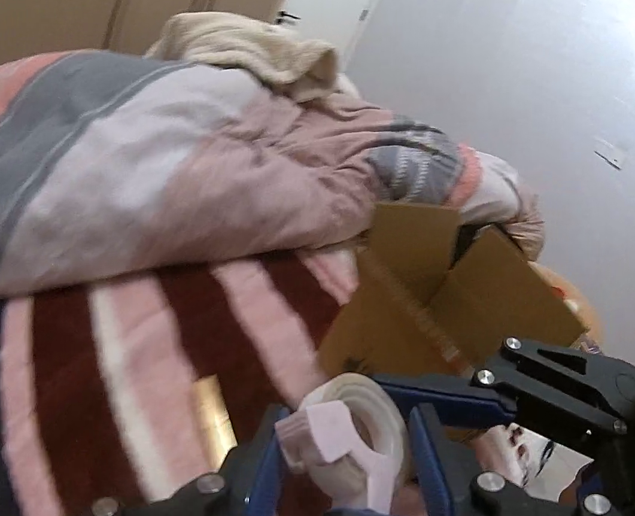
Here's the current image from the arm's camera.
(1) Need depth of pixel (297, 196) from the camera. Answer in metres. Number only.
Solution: 0.488
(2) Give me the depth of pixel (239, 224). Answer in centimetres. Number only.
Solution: 42.8
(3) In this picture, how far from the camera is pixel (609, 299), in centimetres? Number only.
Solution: 142.6
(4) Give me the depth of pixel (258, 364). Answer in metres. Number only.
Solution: 0.334
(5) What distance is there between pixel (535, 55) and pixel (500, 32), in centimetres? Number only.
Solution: 29.2
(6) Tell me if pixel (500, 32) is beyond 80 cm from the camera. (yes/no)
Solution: yes
